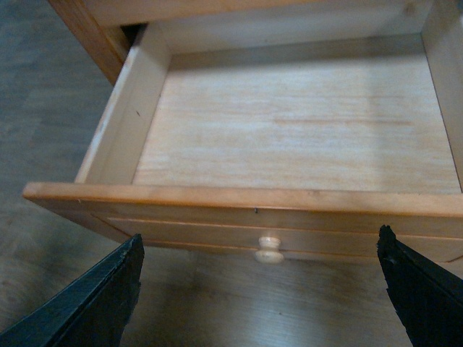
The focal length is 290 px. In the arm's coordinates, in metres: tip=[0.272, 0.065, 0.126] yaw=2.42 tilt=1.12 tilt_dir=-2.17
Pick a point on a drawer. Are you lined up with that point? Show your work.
Drawer: pixel (239, 197)
Spot straight below the gripper: (298, 338)
Gap right in the image ≈ -0.019 m
Gap up in the image ≈ 0.054 m
Image right, in the arm's axes = (cos(yaw), sin(yaw)) = (cos(2.42), sin(2.42)) = (-0.751, 0.661)
Image up, in the arm's axes = (-sin(yaw), cos(yaw)) = (-0.661, -0.751)
Move = gap right * image right + gap up * image up = -0.019 * (-0.751, 0.661) + 0.054 * (-0.661, -0.751) = (-0.021, -0.053) m
Target = tip + move = (0.272, 0.065) + (-0.021, -0.053) = (0.251, 0.012) m
Distance to move = sqrt((-0.021)^2 + (-0.053)^2) = 0.057 m
Lined up (within 0.02 m)? 0.057 >= 0.02, so no
